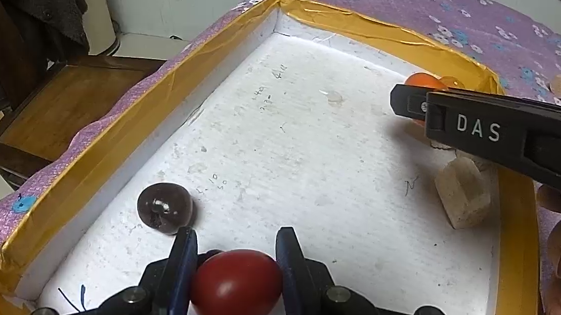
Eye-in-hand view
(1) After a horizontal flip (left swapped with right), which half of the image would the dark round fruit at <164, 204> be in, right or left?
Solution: right
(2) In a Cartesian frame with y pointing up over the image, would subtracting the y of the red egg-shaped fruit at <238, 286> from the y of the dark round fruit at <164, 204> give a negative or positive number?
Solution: positive
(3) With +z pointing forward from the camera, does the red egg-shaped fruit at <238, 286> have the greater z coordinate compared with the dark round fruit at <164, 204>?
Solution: no
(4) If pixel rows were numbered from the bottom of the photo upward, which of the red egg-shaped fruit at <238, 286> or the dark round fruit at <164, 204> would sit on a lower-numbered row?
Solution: the red egg-shaped fruit
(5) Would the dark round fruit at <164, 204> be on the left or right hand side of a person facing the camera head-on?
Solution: right
